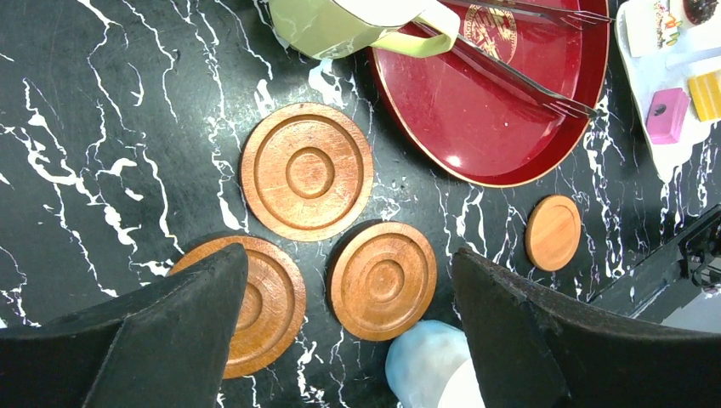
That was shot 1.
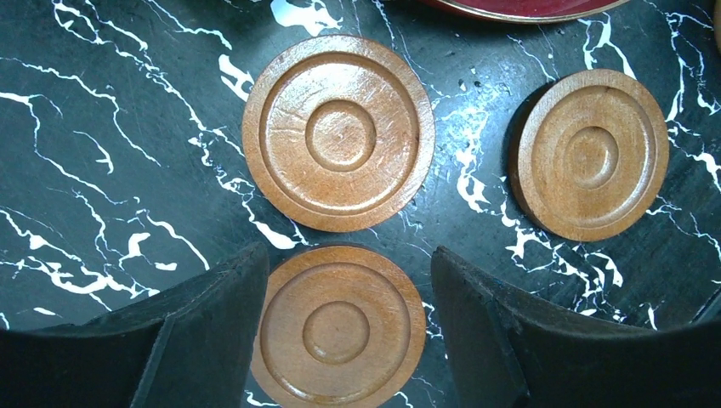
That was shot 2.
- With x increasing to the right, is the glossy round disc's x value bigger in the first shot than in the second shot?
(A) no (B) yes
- (A) no
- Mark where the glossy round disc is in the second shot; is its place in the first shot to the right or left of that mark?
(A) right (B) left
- (B) left
